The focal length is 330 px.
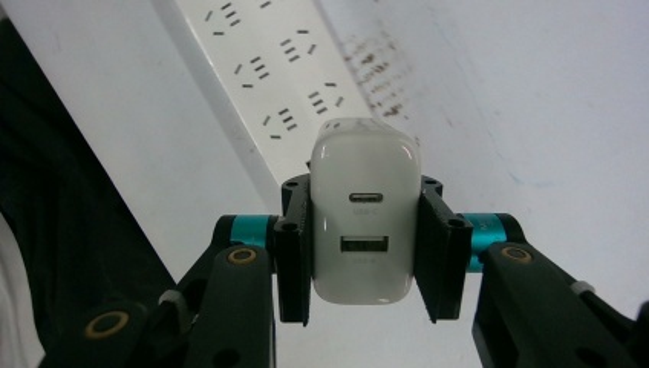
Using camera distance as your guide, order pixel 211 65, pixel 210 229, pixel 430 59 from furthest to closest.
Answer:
1. pixel 210 229
2. pixel 430 59
3. pixel 211 65

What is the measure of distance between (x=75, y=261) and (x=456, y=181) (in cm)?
34.1

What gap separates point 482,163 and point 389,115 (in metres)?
0.088

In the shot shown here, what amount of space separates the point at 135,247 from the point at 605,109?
1.357ft

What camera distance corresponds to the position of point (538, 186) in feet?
0.916

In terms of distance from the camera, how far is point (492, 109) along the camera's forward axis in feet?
0.889

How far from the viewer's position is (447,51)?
26.5 centimetres

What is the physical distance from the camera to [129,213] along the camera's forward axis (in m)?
0.289

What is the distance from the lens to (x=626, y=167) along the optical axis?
275mm

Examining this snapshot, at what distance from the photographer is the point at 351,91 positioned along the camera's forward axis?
0.799 feet

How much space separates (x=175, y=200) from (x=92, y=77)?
120mm

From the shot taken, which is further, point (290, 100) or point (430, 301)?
point (290, 100)

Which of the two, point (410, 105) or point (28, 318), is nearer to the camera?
point (410, 105)

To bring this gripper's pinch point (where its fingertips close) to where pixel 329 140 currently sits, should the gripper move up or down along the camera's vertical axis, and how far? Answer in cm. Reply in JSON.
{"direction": "up", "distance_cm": 1.8}

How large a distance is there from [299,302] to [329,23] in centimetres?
23.7

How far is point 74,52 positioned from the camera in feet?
0.883

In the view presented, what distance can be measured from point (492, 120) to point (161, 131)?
0.901 feet

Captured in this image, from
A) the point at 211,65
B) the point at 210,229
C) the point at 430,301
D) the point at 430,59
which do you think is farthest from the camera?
the point at 210,229

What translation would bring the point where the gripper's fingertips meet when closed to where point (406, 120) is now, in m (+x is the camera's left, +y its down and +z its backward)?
(-0.059, -0.058, -0.161)

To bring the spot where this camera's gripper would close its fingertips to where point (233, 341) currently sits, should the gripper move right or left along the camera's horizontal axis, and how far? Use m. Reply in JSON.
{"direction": "left", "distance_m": 0.022}

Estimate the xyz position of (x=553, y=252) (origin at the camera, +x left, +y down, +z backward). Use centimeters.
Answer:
(-19.9, 6.0, -28.7)

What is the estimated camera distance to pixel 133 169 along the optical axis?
0.931ft

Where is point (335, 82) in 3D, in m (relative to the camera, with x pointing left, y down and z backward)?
(-0.009, -0.074, -0.243)

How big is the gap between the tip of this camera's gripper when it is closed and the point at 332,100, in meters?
0.148

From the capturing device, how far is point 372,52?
0.874 feet

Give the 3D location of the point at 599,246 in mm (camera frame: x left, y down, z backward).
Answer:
(-238, 54, -285)

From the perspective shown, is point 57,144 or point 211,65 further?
point 57,144
